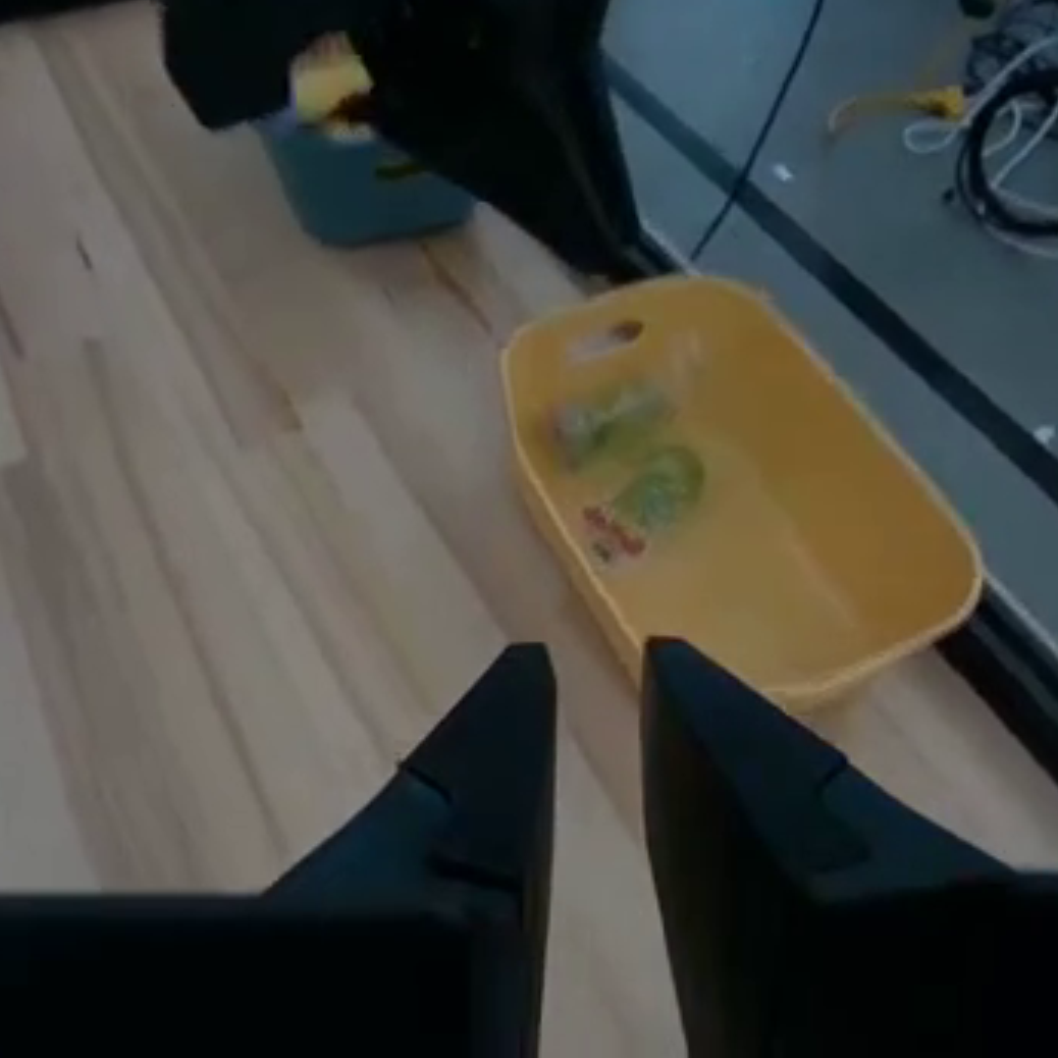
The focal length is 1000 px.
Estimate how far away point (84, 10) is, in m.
0.55
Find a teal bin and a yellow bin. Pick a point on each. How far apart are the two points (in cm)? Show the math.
Teal bin: at (368, 200), depth ≈ 42.4 cm
Yellow bin: at (796, 558), depth ≈ 35.5 cm
Gap in the image plane ≈ 21.9 cm
Depth gap = 42.4 - 35.5 = 6.9 cm
Total distance = √(gap in the image plane² + depth gap²) = √(21.9² + 6.9²) = 23.0 cm
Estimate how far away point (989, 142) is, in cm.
193.3
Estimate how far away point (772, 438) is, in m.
0.36
